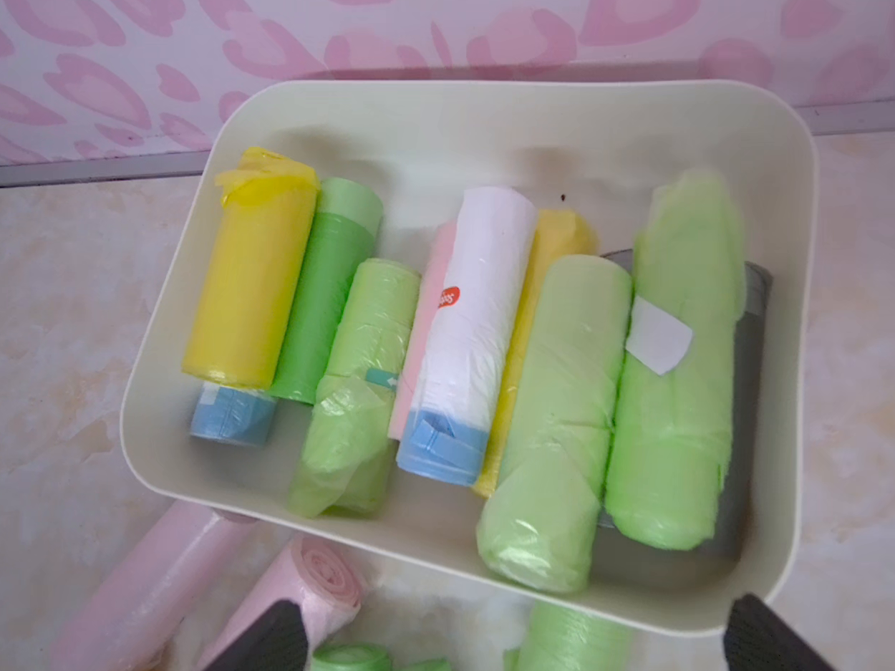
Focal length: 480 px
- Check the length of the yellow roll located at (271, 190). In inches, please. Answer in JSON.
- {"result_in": 5.3}
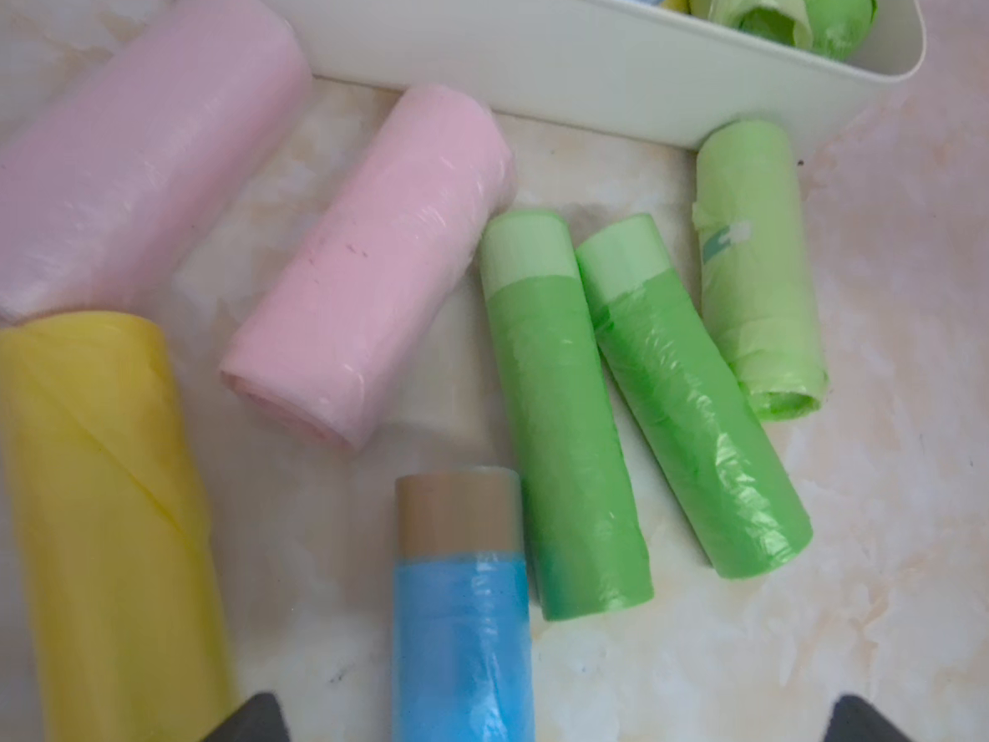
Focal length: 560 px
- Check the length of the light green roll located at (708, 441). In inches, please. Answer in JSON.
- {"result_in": 5.6}
